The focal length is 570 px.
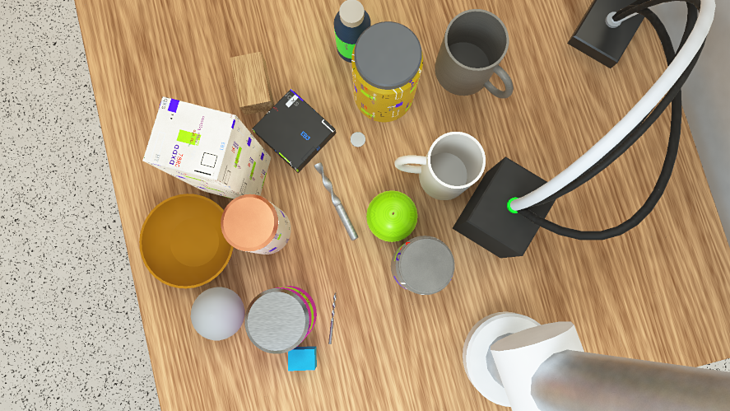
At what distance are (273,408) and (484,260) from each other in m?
0.339

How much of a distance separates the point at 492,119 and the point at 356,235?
0.247 metres

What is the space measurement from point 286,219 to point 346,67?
0.761ft

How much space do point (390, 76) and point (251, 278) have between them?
327mm

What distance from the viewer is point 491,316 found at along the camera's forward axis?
2.402 feet

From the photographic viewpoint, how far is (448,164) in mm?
776

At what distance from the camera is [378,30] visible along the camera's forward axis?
0.646 m

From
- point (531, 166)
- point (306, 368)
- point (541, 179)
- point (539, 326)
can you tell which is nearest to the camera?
point (539, 326)

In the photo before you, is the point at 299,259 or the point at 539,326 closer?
the point at 539,326

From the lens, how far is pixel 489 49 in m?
0.772

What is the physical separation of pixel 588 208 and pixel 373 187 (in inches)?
11.54

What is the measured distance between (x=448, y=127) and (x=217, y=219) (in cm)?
33.7

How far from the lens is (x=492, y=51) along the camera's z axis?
76.4cm

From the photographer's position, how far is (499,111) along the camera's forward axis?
0.789 metres

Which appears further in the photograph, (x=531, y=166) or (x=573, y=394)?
(x=531, y=166)

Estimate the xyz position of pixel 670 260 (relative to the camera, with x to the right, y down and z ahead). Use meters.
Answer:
(0.410, 0.074, 0.765)

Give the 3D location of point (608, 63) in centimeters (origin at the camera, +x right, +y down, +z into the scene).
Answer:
(33.5, -19.6, 78.3)

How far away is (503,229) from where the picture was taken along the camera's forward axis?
657 millimetres

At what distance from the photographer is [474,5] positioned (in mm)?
806

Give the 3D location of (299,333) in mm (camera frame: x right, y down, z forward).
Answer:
(-75, 145, 646)

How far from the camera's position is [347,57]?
0.779 m

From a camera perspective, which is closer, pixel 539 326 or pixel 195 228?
pixel 539 326

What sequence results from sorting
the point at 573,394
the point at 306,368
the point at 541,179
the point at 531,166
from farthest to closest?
the point at 531,166 → the point at 306,368 → the point at 541,179 → the point at 573,394
